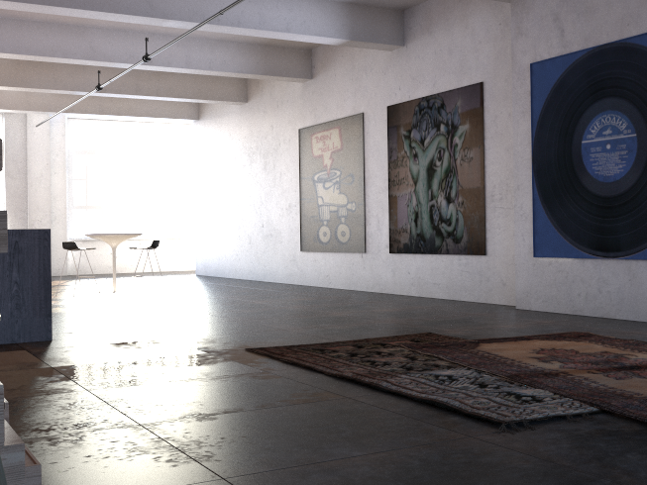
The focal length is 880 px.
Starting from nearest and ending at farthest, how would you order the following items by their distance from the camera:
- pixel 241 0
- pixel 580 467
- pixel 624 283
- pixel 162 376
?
pixel 580 467 → pixel 162 376 → pixel 624 283 → pixel 241 0

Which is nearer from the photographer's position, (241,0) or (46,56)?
(241,0)

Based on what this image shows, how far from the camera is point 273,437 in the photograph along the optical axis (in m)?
3.82

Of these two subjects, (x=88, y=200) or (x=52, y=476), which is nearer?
(x=52, y=476)

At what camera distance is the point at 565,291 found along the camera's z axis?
8.98 metres

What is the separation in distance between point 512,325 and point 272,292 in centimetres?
599

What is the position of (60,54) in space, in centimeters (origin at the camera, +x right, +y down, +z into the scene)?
(-375, -270, 1293)

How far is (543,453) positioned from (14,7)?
28.5 ft

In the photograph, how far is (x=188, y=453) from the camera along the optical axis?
142 inches

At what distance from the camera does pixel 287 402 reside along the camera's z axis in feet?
15.1

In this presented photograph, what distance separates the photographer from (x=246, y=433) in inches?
155

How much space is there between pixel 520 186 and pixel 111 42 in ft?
22.5

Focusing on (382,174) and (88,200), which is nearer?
(382,174)

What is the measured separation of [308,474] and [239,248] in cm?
1470

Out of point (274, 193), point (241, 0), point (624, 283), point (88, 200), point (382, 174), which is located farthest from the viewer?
point (88, 200)

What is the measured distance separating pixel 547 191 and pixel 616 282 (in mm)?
1349

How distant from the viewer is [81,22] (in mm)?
12850

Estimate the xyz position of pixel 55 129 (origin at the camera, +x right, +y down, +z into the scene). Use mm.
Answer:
(-6245, -2667, 21172)

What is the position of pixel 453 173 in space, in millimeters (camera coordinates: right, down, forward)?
(1660, -881, 11115)

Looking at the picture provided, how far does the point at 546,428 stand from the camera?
12.5 feet

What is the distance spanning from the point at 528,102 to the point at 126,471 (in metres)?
7.17

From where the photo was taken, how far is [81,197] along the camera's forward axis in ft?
71.2

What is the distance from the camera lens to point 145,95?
53.8ft
